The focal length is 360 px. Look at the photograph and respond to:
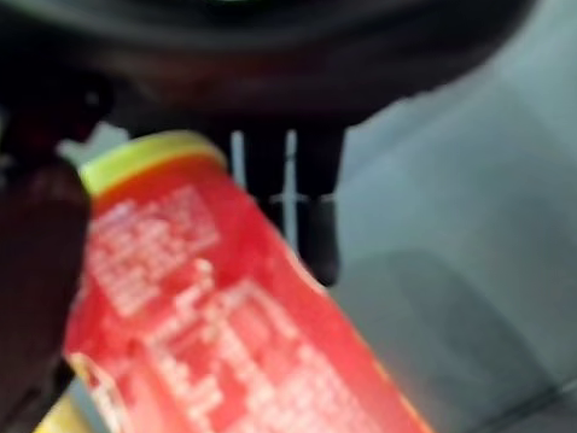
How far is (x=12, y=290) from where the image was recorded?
58 millimetres

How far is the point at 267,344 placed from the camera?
81mm

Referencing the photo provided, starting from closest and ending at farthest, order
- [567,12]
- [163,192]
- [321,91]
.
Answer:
[321,91] < [163,192] < [567,12]

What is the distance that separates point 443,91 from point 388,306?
142 mm

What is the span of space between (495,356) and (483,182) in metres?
0.105

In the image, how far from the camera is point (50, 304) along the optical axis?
0.217ft

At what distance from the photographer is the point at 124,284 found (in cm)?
8.0

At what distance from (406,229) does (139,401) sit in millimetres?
201

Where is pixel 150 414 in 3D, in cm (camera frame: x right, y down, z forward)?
(-3.0, 4.2, 7.6)

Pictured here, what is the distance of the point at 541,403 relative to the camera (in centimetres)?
22.9

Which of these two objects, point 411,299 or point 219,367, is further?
point 411,299

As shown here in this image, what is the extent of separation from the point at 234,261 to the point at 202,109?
35 mm

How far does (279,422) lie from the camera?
0.077m

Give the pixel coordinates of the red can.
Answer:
[229,356]

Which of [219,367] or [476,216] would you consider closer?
[219,367]

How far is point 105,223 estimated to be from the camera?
0.081m

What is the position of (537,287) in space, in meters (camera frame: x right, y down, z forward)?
(0.145, 0.042, 0.230)

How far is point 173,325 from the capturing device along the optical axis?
0.258 ft
